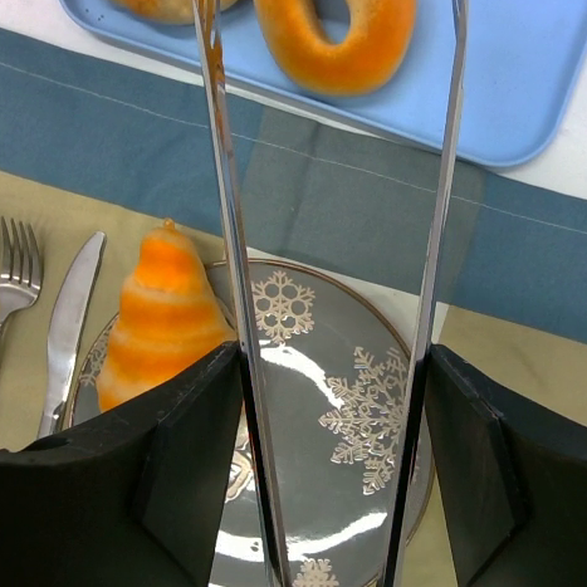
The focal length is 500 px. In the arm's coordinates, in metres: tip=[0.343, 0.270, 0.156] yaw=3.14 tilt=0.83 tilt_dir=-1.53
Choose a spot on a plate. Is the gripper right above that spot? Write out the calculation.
Plate: at (348, 449)
Spot straight below the gripper: (346, 314)
Gap right in the picture ≈ 0.001 m
Gap up in the picture ≈ -0.080 m
Picture right, in the arm's axes = (cos(yaw), sin(yaw)) = (cos(3.14), sin(3.14)) = (-1.000, 0.002)
Picture up, in the arm's axes = (-sin(yaw), cos(yaw)) = (-0.002, -1.000)
Move = gap right × picture right + gap up × picture up = 0.001 × (-1.000, 0.002) + (-0.080) × (-0.002, -1.000) = (-0.001, 0.080) m
New position = tip + move = (0.343, 0.270) + (-0.001, 0.080) = (0.342, 0.350) m
Distance to move = √((-0.001)² + 0.080²) = 0.080 m
Lined up (within 0.02 m)? 0.080 ≥ 0.02, so no
